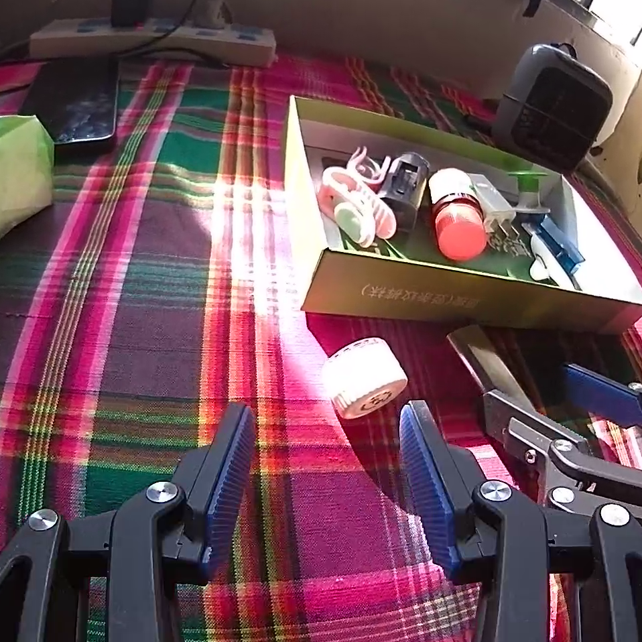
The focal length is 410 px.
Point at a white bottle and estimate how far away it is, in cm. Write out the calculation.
Pixel: (364, 378)
Endpoints: (327, 396), (396, 359)
Span in the image = sqrt((396 - 327)^2 + (396 - 359)^2) = 78 px
Real span: about 2.7 cm
Distance from the camera = focal length * real span / span in the image = 410 * 2.7 / 78 = 14.2 cm
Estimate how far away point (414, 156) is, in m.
0.251
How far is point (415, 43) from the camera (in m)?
0.446
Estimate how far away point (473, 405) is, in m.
0.169
